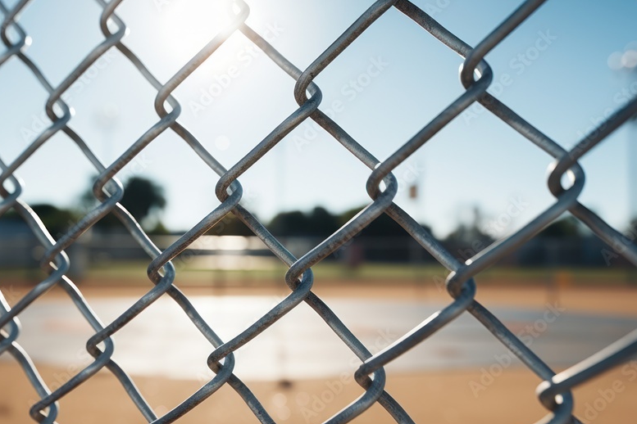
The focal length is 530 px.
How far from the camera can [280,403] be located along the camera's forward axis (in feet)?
17.2

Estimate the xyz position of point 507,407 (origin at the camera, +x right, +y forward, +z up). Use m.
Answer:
(1.90, 5.36, -1.98)

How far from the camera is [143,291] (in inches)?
783

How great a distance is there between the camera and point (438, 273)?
24.0 m

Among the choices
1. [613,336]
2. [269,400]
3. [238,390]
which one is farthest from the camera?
[613,336]

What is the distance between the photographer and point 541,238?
38.4 meters

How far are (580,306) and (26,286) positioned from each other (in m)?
20.0

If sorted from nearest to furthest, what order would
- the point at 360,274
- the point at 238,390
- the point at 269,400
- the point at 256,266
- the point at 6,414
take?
the point at 238,390 < the point at 6,414 < the point at 269,400 < the point at 360,274 < the point at 256,266

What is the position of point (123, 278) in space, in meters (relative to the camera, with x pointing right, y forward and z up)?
(-9.61, 25.16, -3.29)

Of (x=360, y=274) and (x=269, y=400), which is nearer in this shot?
(x=269, y=400)

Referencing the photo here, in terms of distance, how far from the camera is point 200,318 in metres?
0.86

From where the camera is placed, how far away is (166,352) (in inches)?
327

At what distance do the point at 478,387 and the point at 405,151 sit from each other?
615 centimetres

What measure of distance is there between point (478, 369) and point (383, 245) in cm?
2729

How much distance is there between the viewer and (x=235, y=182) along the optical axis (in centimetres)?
82

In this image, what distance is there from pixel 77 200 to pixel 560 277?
36.3 metres

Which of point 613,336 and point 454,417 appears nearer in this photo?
point 454,417

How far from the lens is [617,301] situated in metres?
19.0

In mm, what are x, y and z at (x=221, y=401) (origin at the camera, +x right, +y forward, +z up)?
(-979, 5183, -1921)

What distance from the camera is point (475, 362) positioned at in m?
7.86

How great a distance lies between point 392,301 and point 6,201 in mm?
17600

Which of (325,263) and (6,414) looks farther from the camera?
(325,263)

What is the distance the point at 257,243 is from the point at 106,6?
111ft
